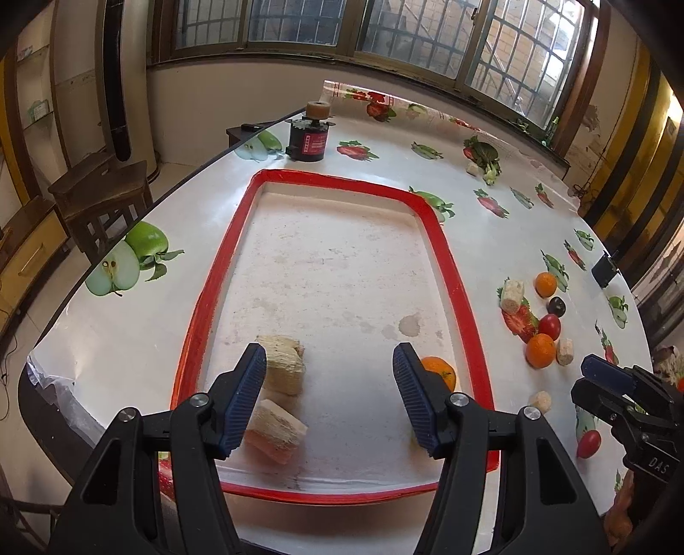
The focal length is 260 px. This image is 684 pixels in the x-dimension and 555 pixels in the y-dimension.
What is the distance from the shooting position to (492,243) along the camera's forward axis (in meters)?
0.32

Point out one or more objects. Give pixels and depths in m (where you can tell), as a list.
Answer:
- red-rimmed tray (462, 301): 0.209 m
- red tomato (589, 444)

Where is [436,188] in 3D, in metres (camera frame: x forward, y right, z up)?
(0.390, 0.177, 0.150)

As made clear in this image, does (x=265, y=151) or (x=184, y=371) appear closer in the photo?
(x=184, y=371)

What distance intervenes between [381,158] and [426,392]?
433mm

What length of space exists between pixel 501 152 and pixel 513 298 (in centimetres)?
54.5

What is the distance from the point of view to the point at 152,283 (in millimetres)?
191

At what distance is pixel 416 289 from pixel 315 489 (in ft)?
0.62

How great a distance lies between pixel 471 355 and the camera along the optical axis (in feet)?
0.60

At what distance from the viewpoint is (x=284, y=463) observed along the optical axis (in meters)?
0.13

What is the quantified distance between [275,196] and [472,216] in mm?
291

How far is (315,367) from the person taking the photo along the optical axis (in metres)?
0.18

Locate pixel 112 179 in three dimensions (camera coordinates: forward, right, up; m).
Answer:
(0.746, -0.884, 0.414)

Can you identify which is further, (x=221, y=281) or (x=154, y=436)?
(x=221, y=281)

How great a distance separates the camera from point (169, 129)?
144.2 centimetres

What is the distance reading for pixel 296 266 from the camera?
0.23 m

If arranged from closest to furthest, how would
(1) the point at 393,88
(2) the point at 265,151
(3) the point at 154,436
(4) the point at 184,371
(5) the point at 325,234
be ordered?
(3) the point at 154,436 < (4) the point at 184,371 < (5) the point at 325,234 < (2) the point at 265,151 < (1) the point at 393,88

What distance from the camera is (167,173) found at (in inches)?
63.47
